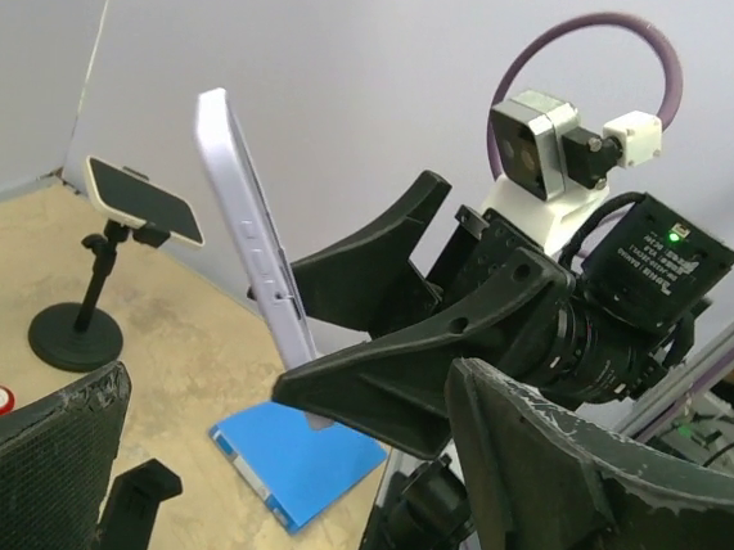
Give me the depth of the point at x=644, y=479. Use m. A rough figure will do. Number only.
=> 0.07
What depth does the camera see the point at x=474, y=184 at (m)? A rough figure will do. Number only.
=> 0.79
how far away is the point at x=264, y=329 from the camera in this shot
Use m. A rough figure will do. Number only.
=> 0.89
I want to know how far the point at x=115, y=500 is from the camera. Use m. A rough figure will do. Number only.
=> 0.26
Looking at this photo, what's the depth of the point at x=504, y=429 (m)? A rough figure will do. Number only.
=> 0.12
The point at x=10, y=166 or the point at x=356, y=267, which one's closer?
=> point at x=356, y=267
